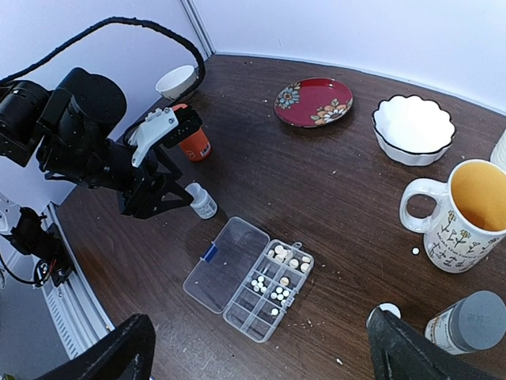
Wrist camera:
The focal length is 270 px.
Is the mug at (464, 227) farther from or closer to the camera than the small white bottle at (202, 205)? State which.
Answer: Closer.
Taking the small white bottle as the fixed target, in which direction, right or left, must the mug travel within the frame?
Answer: Left.
